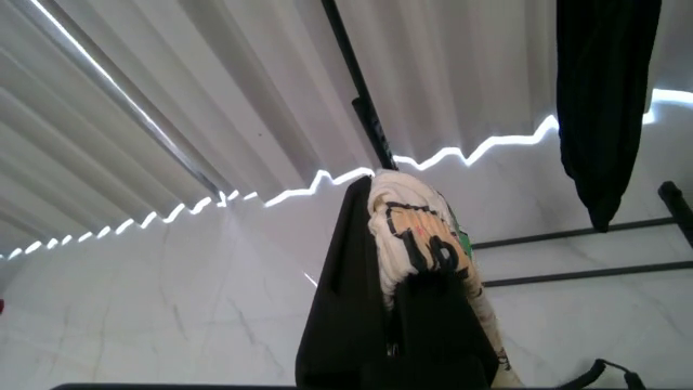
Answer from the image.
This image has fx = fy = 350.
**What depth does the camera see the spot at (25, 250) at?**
2.35 metres

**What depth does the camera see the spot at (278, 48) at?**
1.19 metres

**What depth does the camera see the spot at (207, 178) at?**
1.74 metres

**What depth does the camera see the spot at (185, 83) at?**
1.31 metres

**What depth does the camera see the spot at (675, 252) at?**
0.97 metres

